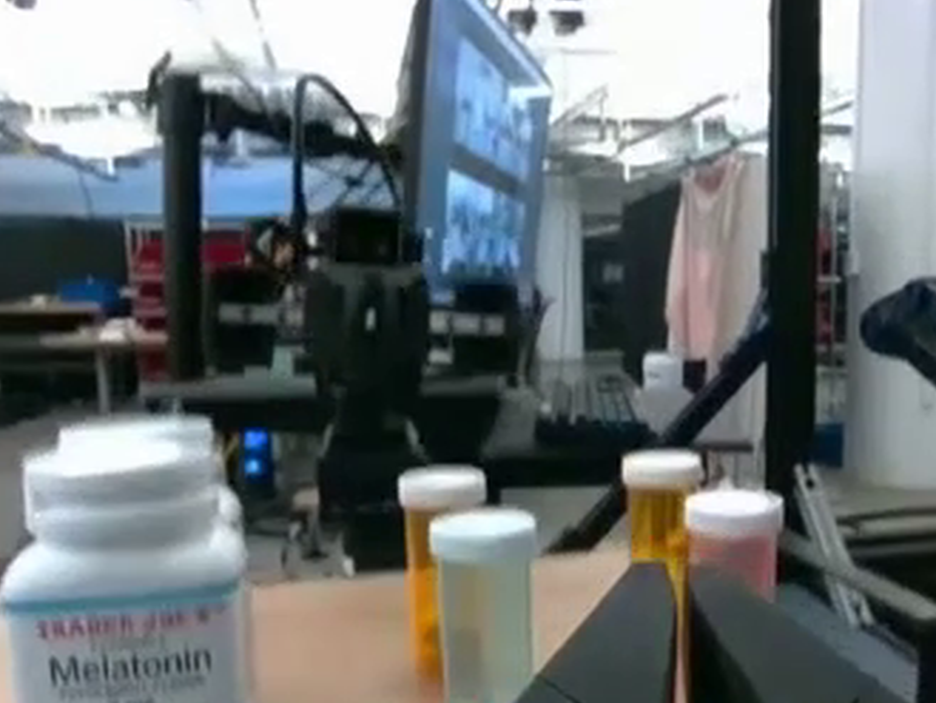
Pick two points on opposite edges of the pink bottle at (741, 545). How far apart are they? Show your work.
Actual size ≈ 2.7 cm
Edge pixels: (689, 545), (775, 545)
Apparent size = 775 − 689 = 86 px
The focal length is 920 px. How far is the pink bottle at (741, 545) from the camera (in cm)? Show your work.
Distance = focal length × actual size ÷ apparent size = 920 × 2.7 ÷ 86 = 28.9 cm
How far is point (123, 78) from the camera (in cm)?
429.0
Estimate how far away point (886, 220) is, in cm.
420.3
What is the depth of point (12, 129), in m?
4.210
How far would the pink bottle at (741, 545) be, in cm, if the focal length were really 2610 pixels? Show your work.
Distance = focal length × actual size ÷ apparent size = 2610 × 2.7 ÷ 86 = 81.9 cm
